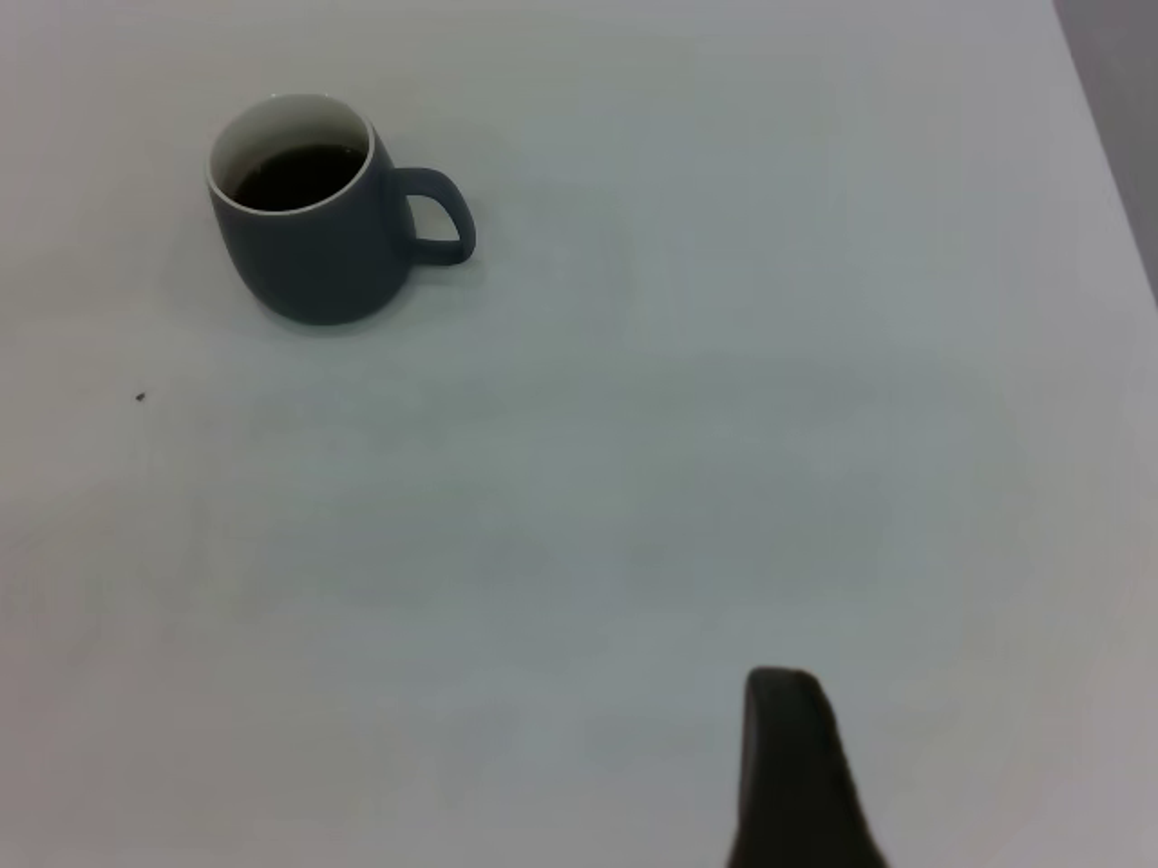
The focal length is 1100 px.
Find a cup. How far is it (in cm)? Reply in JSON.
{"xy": [328, 261], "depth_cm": 55.2}
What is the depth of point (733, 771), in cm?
46.9
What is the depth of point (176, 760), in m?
0.48
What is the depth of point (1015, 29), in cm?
68.7
